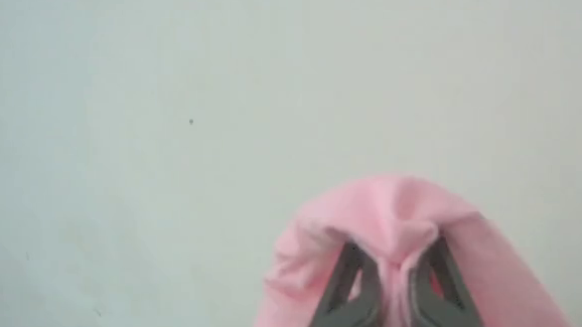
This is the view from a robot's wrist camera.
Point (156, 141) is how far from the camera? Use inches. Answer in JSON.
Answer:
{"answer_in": 26.0}
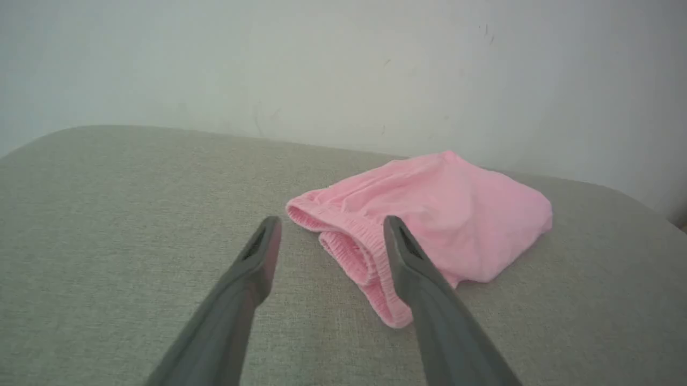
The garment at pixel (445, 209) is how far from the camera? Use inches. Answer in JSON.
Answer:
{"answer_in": 9.8}
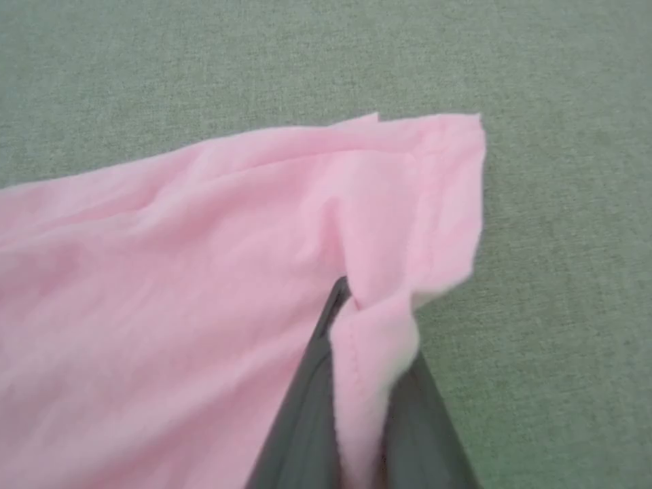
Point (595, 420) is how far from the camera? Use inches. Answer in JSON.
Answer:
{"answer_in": 4.1}
